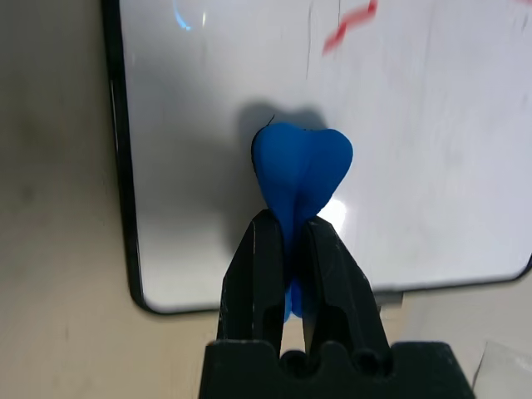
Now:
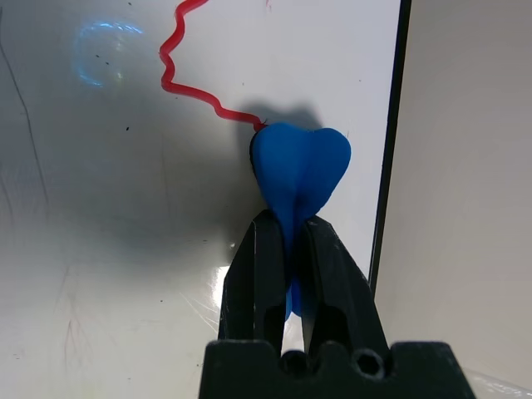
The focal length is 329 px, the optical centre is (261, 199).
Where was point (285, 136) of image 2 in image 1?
moved
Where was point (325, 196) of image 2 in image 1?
on the gripper
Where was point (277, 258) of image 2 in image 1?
on the gripper
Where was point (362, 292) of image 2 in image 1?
on the gripper
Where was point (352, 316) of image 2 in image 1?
on the gripper
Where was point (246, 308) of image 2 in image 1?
on the gripper
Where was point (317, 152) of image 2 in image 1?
moved
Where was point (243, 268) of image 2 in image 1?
on the gripper
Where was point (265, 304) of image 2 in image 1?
on the gripper
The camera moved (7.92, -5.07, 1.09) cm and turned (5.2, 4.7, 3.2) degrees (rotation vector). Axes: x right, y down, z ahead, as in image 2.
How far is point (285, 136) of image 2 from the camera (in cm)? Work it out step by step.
Same point in image 1: it moved, so can't triangulate
Depth by eye ≈ 12.0 cm
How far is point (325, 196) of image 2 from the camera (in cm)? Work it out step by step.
Same point in image 1: it moves with the camera, so can't triangulate
Depth by eye ≈ 12.0 cm
